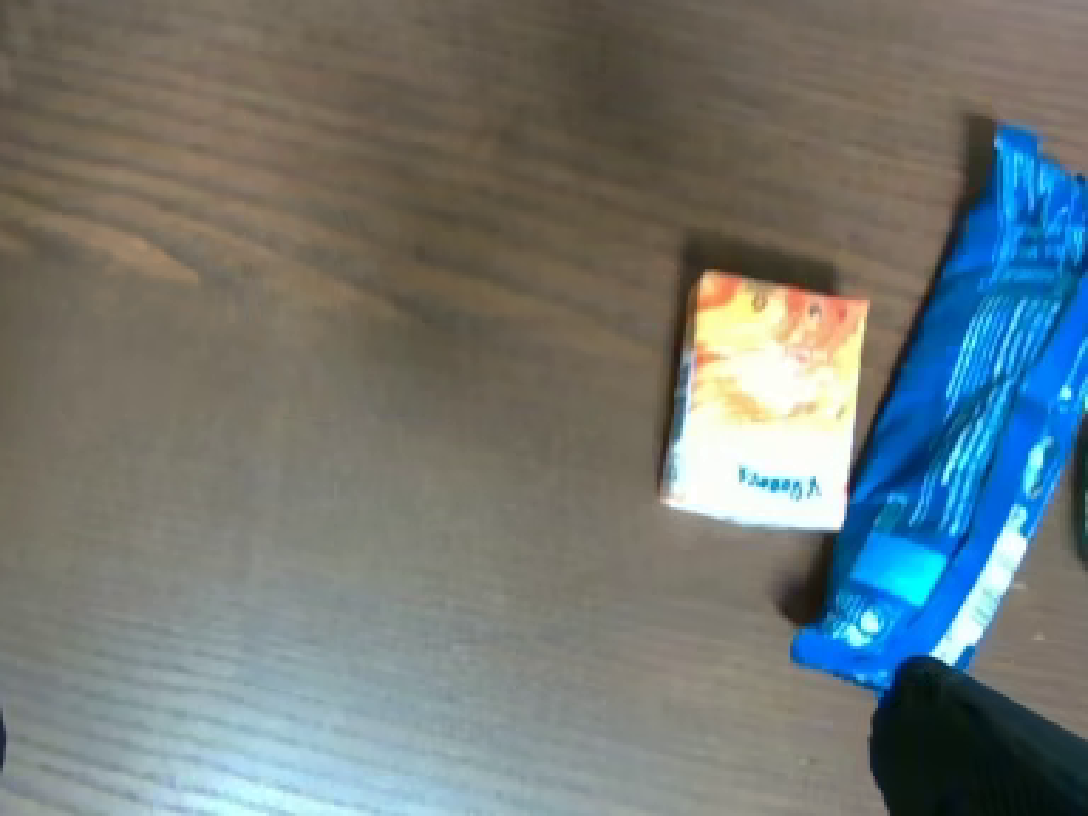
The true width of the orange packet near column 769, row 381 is 5 cm.
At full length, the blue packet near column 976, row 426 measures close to 18 cm.
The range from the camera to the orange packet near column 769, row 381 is 29 cm.
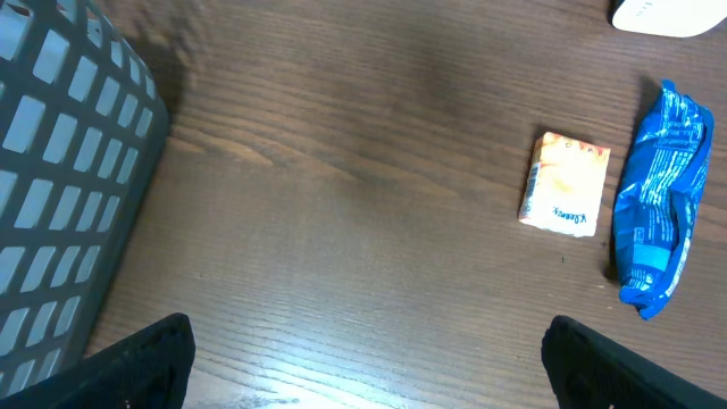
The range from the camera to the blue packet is 30 cm.
